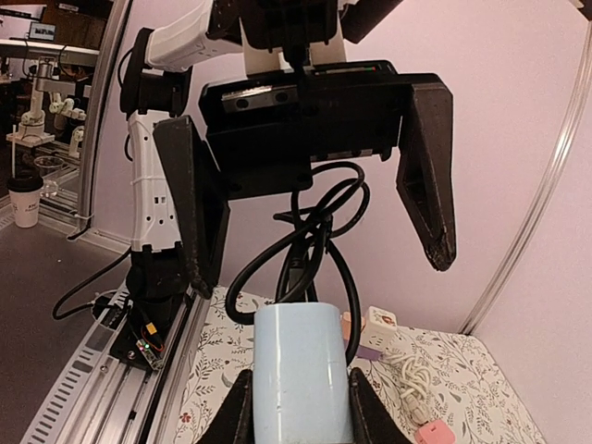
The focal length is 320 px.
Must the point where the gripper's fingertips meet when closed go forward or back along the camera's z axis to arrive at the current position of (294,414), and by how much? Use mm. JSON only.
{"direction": "back", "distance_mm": 26}

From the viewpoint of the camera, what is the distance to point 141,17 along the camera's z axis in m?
0.47

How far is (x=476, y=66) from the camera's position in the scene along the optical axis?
1.737 feet

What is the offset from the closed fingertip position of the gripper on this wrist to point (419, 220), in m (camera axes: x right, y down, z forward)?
(0.055, -0.052, 0.045)

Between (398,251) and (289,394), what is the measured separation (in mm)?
648

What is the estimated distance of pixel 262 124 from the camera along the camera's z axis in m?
0.16

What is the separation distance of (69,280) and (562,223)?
1.05 meters

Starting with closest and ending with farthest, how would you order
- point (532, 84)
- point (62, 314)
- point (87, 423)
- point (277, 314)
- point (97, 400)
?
point (277, 314) < point (87, 423) < point (97, 400) < point (62, 314) < point (532, 84)

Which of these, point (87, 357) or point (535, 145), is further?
point (535, 145)

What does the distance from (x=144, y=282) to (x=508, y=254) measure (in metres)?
0.82

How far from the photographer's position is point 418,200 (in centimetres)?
14.5

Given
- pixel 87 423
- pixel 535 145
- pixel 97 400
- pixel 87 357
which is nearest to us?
pixel 87 423

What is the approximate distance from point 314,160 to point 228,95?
60 millimetres

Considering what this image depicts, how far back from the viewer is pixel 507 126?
1.898 ft

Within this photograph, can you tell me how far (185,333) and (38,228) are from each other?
428 mm

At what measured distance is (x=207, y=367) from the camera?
16.68 inches

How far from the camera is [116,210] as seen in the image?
61.2cm

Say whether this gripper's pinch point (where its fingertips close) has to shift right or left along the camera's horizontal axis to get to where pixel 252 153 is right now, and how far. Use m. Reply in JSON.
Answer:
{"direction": "left", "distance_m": 0.026}

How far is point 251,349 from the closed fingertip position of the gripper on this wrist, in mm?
437

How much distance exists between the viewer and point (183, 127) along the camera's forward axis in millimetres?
129

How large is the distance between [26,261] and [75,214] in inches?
9.07

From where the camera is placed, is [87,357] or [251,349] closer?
[87,357]

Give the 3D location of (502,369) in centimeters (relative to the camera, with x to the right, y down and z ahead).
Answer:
(51.4, 37.4, 61.3)

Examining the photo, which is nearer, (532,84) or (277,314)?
(277,314)

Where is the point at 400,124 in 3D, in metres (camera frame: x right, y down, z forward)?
(0.055, -0.050, 0.155)

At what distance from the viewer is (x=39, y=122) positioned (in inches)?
34.20

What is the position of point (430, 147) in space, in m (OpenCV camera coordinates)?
(0.054, -0.029, 0.118)
